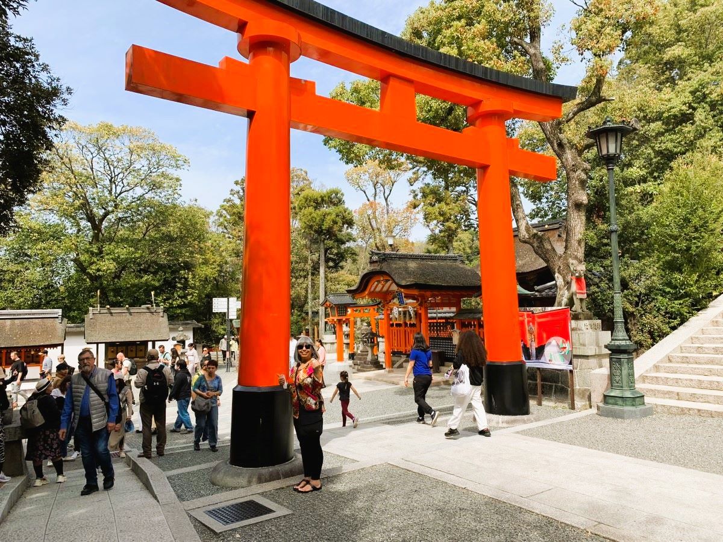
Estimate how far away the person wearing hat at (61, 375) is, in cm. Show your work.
Edges: (63, 362), (57, 388)
Actual size ≈ 38.2 cm
Apparent size = √((63 - 57)² + (388 - 362)²) = 27 px
Focal length ≈ 470 px
Depth = focal length · actual size / apparent size = 470 · 38.2 / 27 = 665.0 cm
